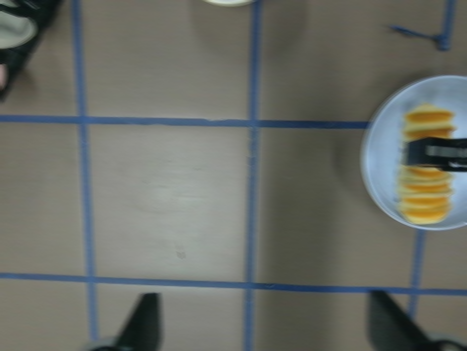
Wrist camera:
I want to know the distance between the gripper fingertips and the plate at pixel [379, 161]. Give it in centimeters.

36.2

